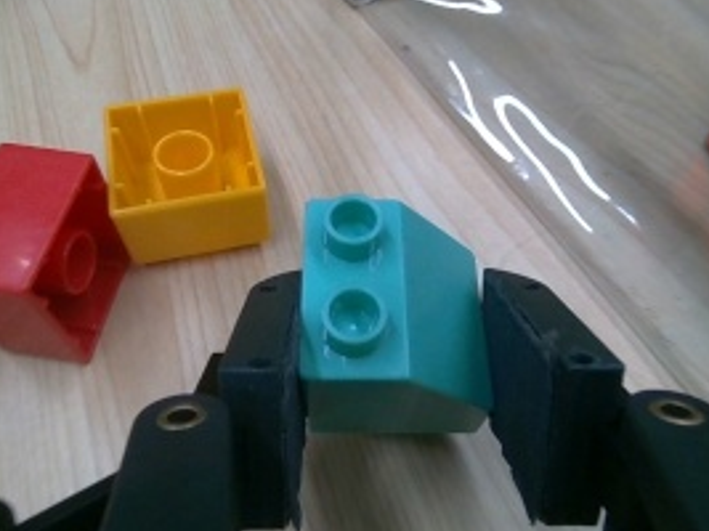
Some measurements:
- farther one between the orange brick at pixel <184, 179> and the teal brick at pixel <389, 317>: The orange brick
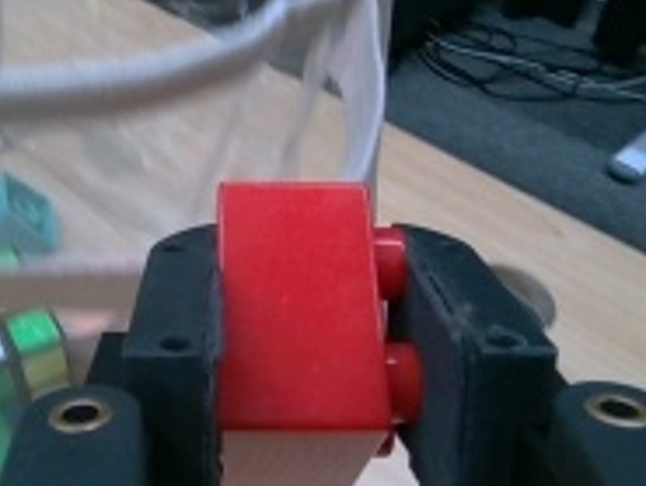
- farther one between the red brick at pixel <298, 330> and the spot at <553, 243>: The spot at <553, 243>
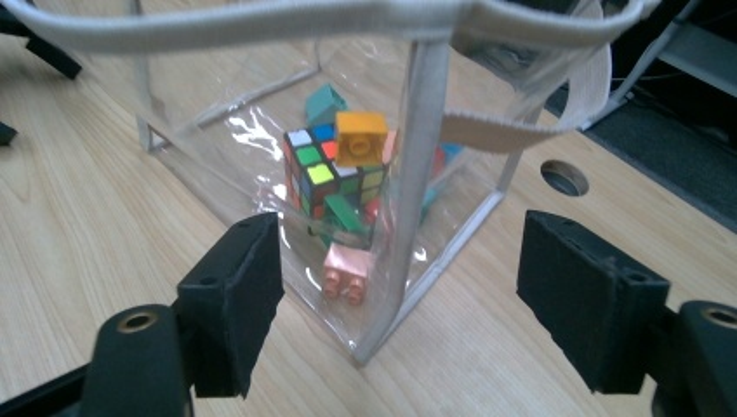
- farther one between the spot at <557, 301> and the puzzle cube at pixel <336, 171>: The puzzle cube at pixel <336, 171>
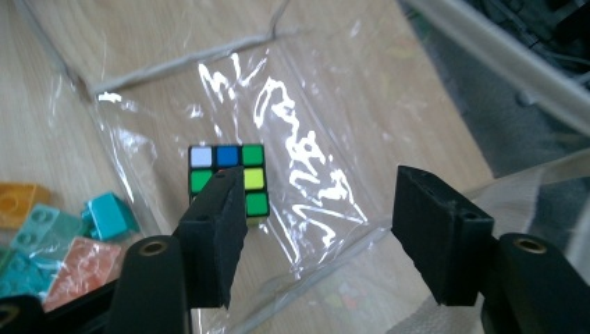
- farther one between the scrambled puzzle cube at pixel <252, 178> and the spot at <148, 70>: The spot at <148, 70>
